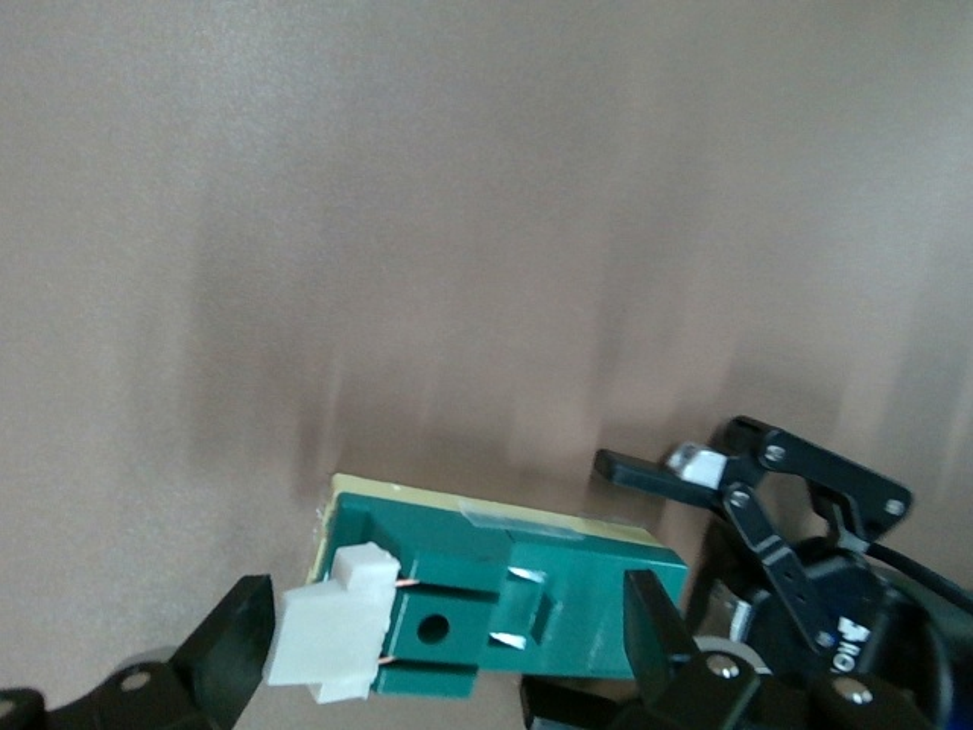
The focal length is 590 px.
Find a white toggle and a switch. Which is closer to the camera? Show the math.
White toggle: at (327, 627), depth ≈ 14.2 cm
Switch: at (502, 601), depth ≈ 17.4 cm
Compare the depths: 14.2 < 17.4
Closer to the camera: white toggle
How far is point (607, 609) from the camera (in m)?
0.188
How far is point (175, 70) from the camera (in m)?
0.157
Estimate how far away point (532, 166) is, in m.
0.190
